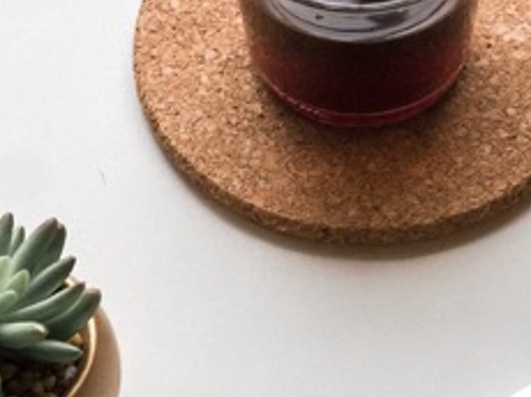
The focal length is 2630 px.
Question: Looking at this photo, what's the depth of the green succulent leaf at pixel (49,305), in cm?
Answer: Depth: 87.4cm.

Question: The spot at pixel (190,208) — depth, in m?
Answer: About 0.997m.

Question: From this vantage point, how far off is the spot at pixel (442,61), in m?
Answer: I'd estimate 0.977m.

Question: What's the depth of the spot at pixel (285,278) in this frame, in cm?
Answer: Depth: 98.6cm.

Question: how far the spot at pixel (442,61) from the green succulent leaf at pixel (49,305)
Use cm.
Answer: That's roughly 19.6cm.

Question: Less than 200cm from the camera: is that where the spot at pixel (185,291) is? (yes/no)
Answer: Yes.

